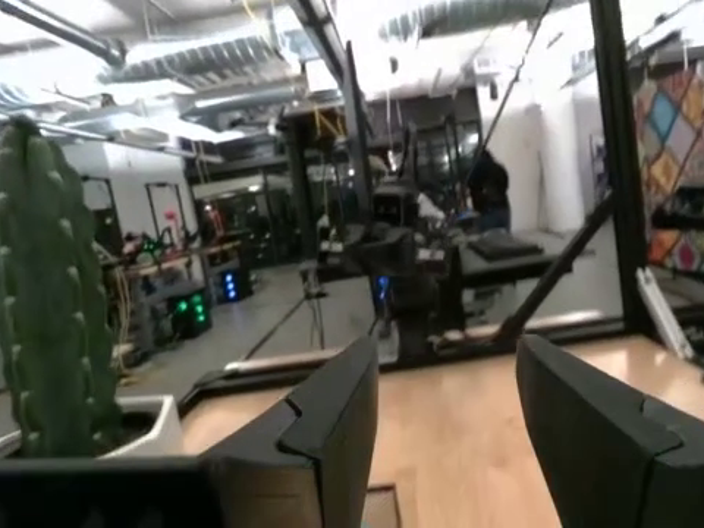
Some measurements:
Prompt: farther from camera: the surface at (263, 302) or the surface at (408, 81)?
Response: The surface at (263, 302)

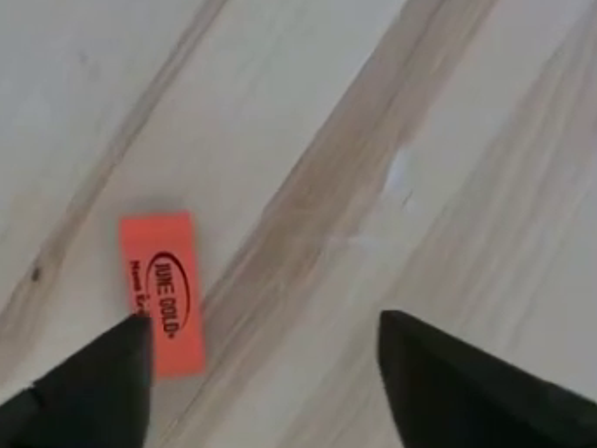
Prompt: farther from camera: the surface at (390, 185) or the surface at (112, 377)?
Response: The surface at (390, 185)

